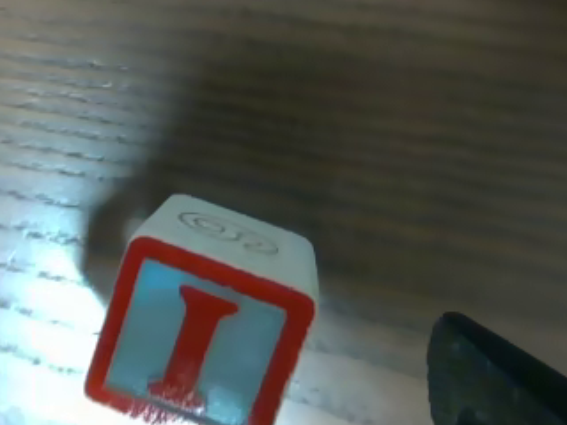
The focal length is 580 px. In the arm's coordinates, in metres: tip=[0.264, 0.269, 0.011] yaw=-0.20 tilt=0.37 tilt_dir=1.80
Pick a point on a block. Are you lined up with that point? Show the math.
Block: at (211, 310)
Going straight down, the gripper lands at: (198, 362)
Error right in the image ≈ 0.003 m
Error up in the image ≈ 0.012 m
Image right, in the arm's axes = (cos(yaw), sin(yaw)) = (cos(-0.20), sin(-0.20)) = (0.980, -0.199)
Image up, in the arm's axes = (-sin(yaw), cos(yaw)) = (0.199, 0.980)
Move = error right * image right + error up * image up = 0.003 * (0.980, -0.199) + 0.012 * (0.199, 0.980) = (0.005, 0.011) m
New position = tip + move = (0.264, 0.269) + (0.005, 0.011) = (0.269, 0.280) m
Distance to move = sqrt(0.005^2 + 0.011^2) = 0.012 m
Lined up (within 0.02 m)? 0.012 < 0.02, so yes
